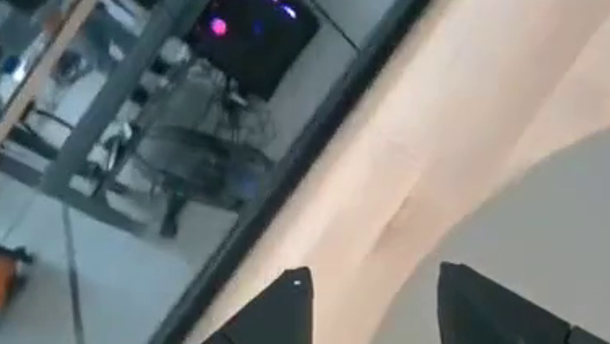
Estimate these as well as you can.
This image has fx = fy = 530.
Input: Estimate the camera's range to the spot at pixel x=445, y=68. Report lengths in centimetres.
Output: ~38.5 centimetres.
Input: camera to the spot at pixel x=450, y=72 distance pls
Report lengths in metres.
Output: ~0.380 metres.
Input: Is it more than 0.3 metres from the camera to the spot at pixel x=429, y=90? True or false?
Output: True.
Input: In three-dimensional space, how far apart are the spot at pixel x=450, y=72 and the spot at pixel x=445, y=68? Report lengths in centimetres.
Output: ~0.6 centimetres.
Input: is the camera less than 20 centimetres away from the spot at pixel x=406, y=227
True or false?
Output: False.
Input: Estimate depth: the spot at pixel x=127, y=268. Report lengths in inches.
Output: ~101.2 inches.
